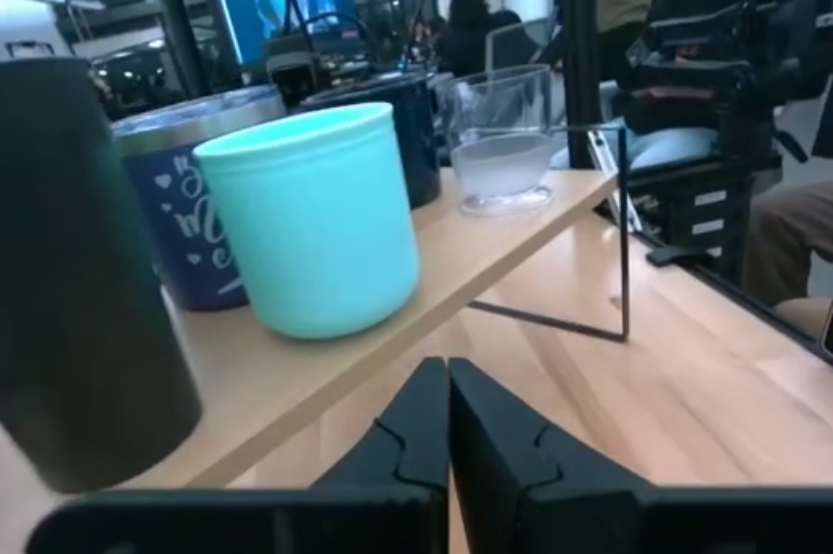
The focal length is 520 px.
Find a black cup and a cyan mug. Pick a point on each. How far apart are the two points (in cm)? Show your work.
Black cup: pixel (18, 275), depth ≈ 14.4 cm
Cyan mug: pixel (304, 171), depth ≈ 19.3 cm
Offset in the image plane ≈ 8.2 cm
Depth offset = 19.3 - 14.4 = 4.9 cm
Straight-line distance = sqrt(offset in the image plane^2 + depth offset^2) = sqrt(8.2^2 + 4.9^2) = 9.6 cm
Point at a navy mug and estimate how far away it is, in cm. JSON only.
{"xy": [158, 135], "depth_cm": 25.3}
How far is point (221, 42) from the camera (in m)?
1.066
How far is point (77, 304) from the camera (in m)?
0.157
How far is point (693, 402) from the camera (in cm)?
36.1
